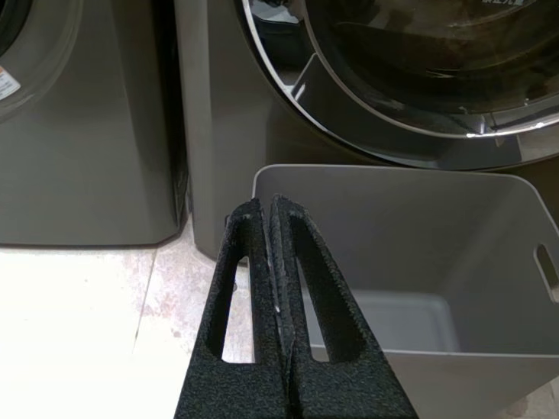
The basket at [423, 272]: less than 400 mm from camera? If something is missing from the image, reply can't see it.
No
How much distance separates the camera from the spot at pixel [46, 164]? No need to be exact.
702 mm
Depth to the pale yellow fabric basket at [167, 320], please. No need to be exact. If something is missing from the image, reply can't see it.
can't see it
